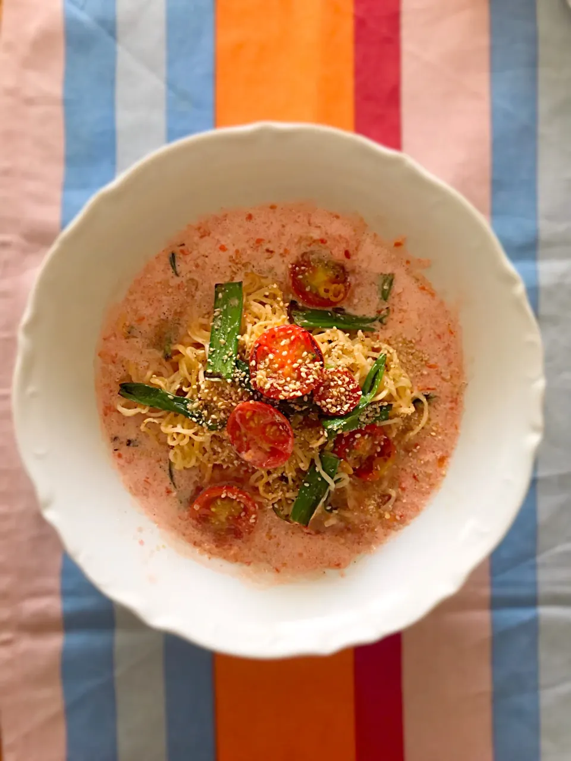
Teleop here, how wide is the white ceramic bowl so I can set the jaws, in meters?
Approx. 0.215 meters

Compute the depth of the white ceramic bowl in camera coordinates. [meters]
Approx. 0.439 meters

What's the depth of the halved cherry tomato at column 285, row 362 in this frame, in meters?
Approx. 0.434 meters

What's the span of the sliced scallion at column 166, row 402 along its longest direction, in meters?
Approx. 0.047 meters

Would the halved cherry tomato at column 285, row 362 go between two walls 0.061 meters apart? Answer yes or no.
Yes

